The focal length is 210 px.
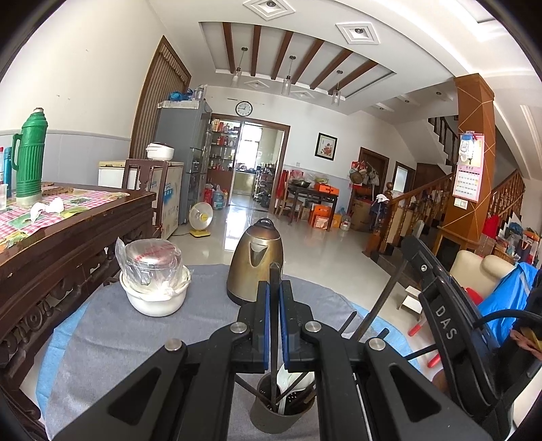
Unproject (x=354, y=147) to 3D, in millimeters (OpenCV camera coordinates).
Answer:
(1865, -1871, 4054)

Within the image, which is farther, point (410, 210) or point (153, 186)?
point (410, 210)

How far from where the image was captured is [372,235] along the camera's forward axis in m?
2.855

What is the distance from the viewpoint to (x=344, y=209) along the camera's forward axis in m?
4.482

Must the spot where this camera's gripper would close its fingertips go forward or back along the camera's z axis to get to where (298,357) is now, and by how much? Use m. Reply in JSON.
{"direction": "back", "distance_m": 0.066}

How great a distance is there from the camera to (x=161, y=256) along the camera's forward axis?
37.6 cm

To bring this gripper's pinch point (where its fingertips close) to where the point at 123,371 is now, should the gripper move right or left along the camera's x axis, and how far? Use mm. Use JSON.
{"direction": "left", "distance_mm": 253}

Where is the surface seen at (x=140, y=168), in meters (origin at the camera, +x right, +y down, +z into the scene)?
(-0.906, -0.449, 1.210)

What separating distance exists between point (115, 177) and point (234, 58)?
101.71 inches

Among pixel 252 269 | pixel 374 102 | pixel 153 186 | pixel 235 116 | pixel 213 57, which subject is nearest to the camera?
pixel 252 269

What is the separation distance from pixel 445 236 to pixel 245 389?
212.6cm

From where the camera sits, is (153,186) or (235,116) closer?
(153,186)

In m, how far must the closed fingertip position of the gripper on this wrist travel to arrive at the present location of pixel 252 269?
0.364

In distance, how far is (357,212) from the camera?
433.0 cm

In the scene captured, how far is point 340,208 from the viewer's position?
446.8cm

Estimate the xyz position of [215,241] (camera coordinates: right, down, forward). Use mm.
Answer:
(-617, 99, 2299)

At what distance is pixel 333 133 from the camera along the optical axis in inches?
155.12

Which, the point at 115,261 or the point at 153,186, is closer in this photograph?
the point at 115,261

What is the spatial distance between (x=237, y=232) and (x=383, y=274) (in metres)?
1.991

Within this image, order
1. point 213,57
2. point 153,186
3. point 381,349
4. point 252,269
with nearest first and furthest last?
point 381,349 → point 252,269 → point 153,186 → point 213,57

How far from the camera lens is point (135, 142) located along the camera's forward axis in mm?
1808

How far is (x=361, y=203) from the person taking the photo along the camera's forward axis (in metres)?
4.277

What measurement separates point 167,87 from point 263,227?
9.387 feet

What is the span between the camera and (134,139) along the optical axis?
1773 mm

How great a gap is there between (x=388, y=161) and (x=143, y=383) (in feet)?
17.405

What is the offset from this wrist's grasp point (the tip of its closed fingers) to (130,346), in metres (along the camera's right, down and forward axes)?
(-0.266, 0.183, 0.158)

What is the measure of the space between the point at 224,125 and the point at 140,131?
2232 mm
